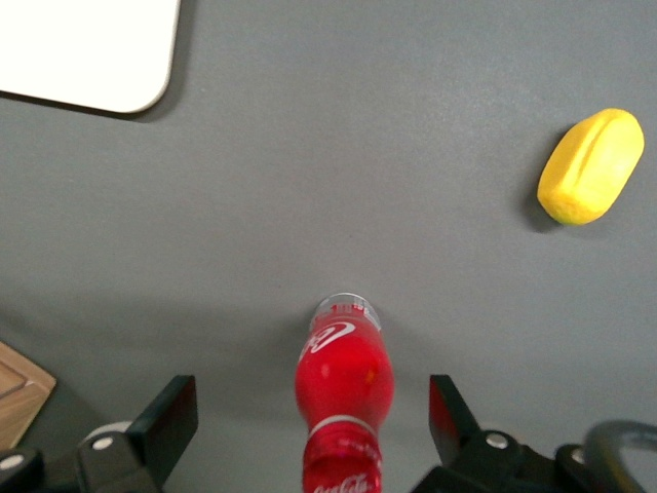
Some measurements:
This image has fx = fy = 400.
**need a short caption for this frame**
Robot gripper view of a grey tabletop with objects

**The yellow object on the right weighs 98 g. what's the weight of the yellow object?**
98 g

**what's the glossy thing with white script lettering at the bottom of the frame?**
It's a red Coca-Cola bottle.

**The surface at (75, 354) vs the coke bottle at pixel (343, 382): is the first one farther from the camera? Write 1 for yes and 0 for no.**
1

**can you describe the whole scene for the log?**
A wrist camera looks down at a plain grey surface, with a red bottle between two black gripper fingers at the bottom. A yellow rounded object sits at the upper right, a white flat panel with a rounded corner is at the top left, and part of a wooden item shows at the lower left.

